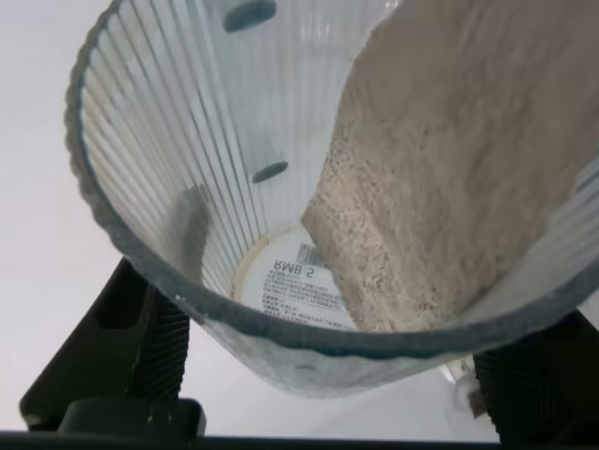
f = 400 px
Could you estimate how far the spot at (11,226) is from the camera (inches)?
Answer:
The spot at (11,226) appears at a camera distance of 16.3 in.
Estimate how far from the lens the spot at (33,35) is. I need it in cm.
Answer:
The depth of the spot at (33,35) is 33.1 cm.
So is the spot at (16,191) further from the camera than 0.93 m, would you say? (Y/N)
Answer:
N
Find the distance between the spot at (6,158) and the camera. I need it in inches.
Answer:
Looking through the camera, the spot at (6,158) is about 14.9 in away.
